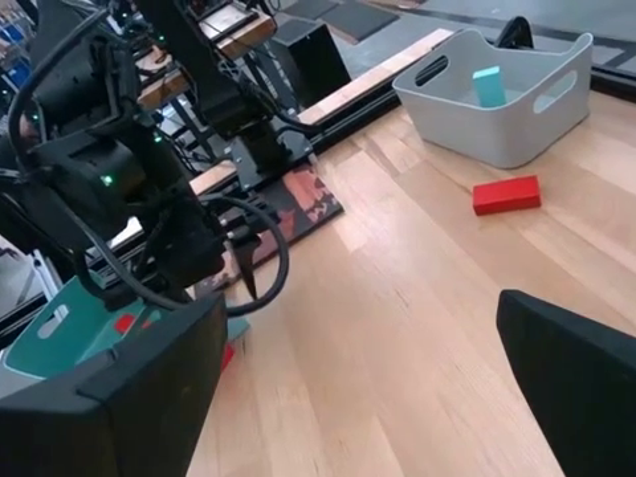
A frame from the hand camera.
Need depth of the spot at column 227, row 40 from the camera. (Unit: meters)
1.728 m.

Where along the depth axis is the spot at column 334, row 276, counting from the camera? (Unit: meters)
0.461 m.

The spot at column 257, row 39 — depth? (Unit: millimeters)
1750 mm.

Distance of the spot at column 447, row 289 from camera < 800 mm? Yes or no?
Yes.

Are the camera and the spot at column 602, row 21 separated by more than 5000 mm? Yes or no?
No.

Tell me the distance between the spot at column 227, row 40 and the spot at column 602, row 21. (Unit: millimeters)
1906 mm.

